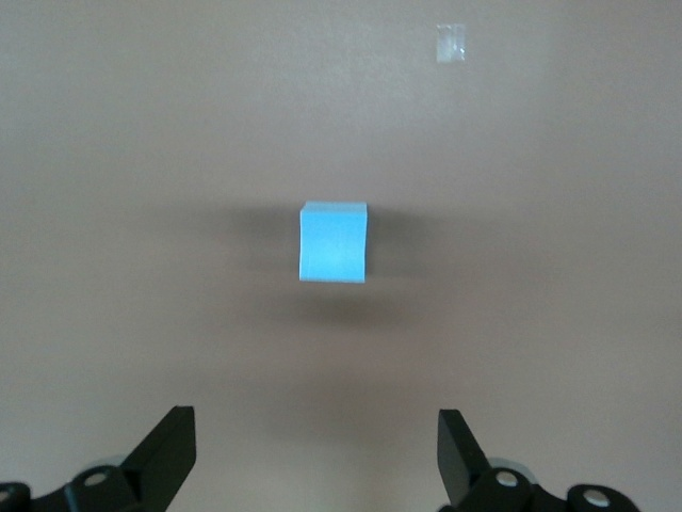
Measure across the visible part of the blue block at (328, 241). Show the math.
Actual span ≈ 5.6 cm
Endpoints: (300, 241), (366, 243)
Span in the image = sqrt((366 - 300)^2 + (243 - 241)^2) = 66 px
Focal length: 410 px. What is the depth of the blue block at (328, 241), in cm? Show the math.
Distance from the camera = focal length * actual span / span in the image = 410 * 5.6 / 66 = 34.8 cm
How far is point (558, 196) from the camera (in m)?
0.395
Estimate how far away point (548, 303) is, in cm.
42.7
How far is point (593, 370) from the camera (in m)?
0.448
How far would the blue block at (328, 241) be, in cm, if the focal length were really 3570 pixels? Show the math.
Distance from the camera = focal length * actual span / span in the image = 3570 * 5.6 / 66 = 302.9 cm
